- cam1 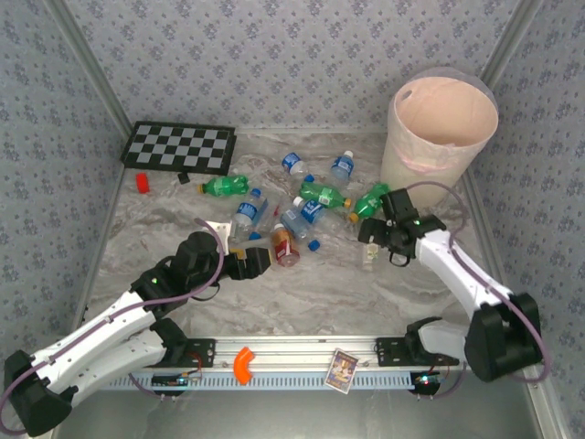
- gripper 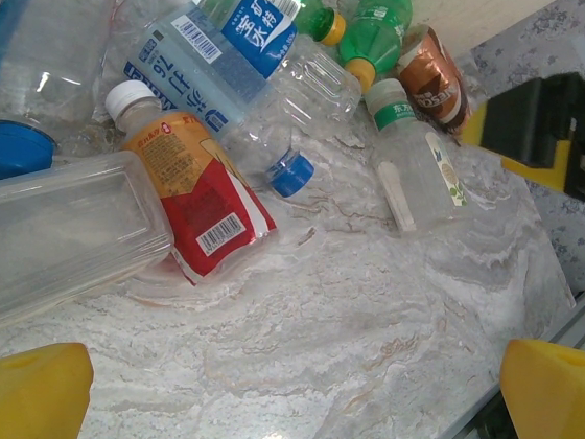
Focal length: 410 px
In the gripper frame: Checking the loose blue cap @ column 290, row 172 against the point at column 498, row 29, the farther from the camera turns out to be the point at column 498, row 29.
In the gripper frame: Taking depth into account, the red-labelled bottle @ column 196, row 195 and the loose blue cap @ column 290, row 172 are 9.2 cm apart.
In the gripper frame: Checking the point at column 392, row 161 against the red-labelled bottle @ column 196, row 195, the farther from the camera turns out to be the point at column 392, row 161.
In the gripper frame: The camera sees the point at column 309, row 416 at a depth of 28.6 cm.
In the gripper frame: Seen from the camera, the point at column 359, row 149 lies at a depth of 40.9 cm.
